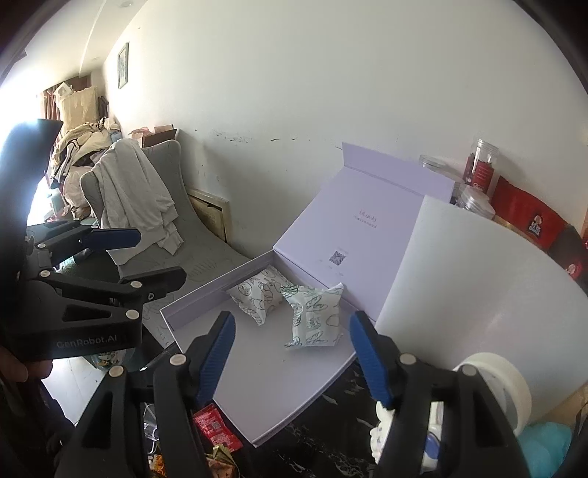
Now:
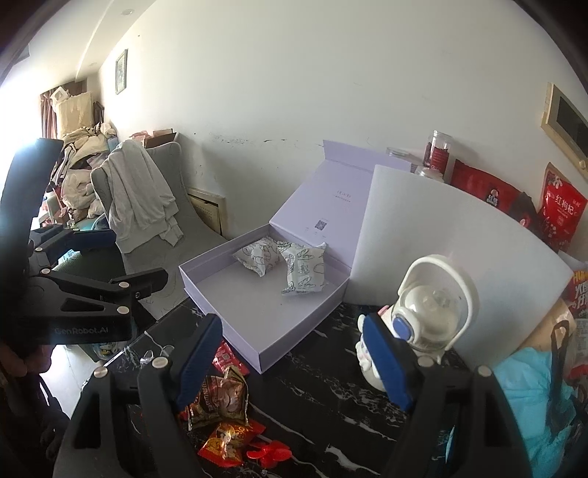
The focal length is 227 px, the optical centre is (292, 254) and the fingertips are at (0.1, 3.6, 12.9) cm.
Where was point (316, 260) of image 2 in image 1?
[330, 311]
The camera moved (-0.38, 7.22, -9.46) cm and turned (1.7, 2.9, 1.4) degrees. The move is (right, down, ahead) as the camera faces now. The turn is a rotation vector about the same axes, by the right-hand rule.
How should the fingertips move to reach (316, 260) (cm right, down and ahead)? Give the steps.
Match in image 1: (330, 311)
Lens distortion: small
Corrected for the turn = (330, 311) rotated by (-1.7, -2.9, -1.4) degrees = (320, 317)
Shift in y = 317 − 260 = 57 px
Pixels from centre = 317 − 254 = 63 px
Depth = (focal length × move down − pixels from centre × move ahead) ÷ shift = (227 × 7.22 − 63 × (-9.46)) ÷ 57 = (1638.94 − (-595.98)) ÷ 57 = 2234.92 ÷ 57 = 39.2 cm
Right of the camera = (x − centre x) × depth ÷ focal length = (316 − 292) × 39.2 ÷ 227 = 4.1 cm
Down from the camera = (y − centre y) × depth ÷ focal length = (260 − 254) × 39.2 ÷ 227 = 1.0 cm
From the fingertips = (right, down, depth) − fingertips = (4.1, 1.0, 39.2) − (0.1, 3.6, 12.9) = (4.0, -2.6, 26.3) cm
Between the fingers? no
